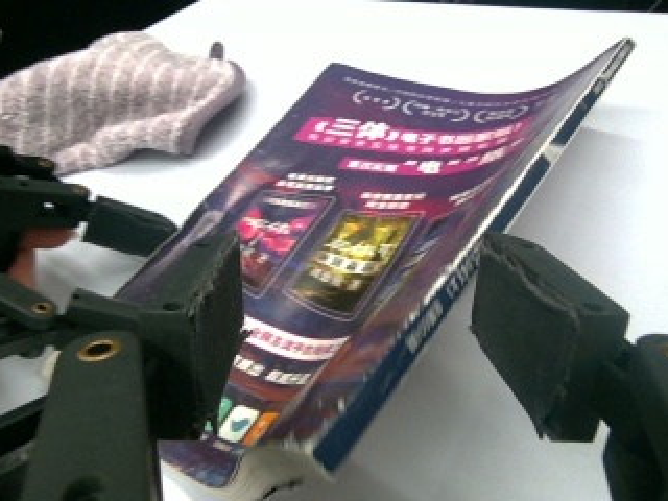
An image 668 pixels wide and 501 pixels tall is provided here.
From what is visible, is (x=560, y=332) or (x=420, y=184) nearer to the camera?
(x=560, y=332)

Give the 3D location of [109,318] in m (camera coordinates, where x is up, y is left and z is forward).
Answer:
(-0.023, 0.076, 0.150)

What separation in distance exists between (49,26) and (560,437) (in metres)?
1.232

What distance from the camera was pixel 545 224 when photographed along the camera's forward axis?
0.695 feet

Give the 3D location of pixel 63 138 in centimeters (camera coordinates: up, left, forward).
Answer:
(7.6, 18.3, 30.1)

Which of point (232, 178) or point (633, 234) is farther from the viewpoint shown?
point (232, 178)

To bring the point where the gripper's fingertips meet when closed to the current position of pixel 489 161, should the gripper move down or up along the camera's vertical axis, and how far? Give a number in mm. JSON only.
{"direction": "up", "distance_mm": 52}

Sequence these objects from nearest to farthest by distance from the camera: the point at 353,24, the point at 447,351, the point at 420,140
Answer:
the point at 447,351, the point at 420,140, the point at 353,24

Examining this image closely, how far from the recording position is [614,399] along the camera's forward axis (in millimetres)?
72

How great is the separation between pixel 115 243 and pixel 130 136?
98 millimetres

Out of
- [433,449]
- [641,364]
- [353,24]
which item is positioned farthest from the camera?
[353,24]

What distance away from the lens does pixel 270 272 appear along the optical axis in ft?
0.673

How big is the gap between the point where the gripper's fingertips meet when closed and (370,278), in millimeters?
83

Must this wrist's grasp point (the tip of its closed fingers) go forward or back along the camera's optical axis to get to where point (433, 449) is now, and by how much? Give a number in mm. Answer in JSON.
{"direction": "forward", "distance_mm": 34}

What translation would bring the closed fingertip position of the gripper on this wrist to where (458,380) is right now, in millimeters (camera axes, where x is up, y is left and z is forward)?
(-40, -38, 50)

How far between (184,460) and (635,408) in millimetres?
131

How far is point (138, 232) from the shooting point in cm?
21.7

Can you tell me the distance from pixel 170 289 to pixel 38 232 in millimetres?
159

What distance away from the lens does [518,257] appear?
0.297ft

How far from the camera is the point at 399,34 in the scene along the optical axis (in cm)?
38.9

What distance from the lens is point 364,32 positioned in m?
0.403

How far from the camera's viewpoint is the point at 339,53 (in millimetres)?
379

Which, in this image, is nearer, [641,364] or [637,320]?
[641,364]

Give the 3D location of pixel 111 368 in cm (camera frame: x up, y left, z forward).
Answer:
(-1.7, 3.2, 6.4)

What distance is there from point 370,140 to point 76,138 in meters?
0.203

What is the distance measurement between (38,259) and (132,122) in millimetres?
105

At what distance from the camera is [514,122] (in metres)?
0.259
